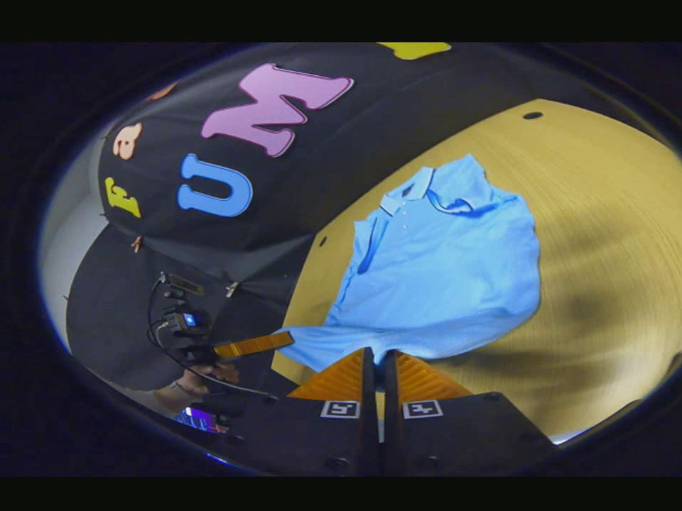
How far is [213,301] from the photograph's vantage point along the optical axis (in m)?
0.905

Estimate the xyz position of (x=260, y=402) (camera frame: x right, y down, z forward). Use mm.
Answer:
(-36, 66, 70)

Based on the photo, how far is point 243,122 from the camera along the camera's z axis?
1.585ft

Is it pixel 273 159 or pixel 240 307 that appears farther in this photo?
pixel 240 307

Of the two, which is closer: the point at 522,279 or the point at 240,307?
the point at 522,279

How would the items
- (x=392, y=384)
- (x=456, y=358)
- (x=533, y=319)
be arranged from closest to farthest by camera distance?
(x=392, y=384) < (x=533, y=319) < (x=456, y=358)

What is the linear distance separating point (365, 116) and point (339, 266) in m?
0.487

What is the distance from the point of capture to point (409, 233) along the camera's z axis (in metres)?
0.410

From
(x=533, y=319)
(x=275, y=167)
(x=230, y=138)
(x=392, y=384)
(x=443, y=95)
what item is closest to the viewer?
(x=392, y=384)

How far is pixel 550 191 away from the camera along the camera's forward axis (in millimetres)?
182

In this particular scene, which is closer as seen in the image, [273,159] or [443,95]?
[443,95]

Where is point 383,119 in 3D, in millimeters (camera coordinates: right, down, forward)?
(97, -421, 507)

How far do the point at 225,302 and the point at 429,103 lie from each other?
3.718 feet

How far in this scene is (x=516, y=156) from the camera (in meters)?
0.259

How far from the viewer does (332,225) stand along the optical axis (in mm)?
923

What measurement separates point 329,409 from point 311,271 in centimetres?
80.7

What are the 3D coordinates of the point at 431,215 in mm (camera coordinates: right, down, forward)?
(161, -84, 379)

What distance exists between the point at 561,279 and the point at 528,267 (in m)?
0.042

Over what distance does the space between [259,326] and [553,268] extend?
113.5 cm

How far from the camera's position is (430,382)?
0.089m

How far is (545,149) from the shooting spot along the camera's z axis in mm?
204

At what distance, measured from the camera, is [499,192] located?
0.256 m

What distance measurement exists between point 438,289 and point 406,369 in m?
0.200
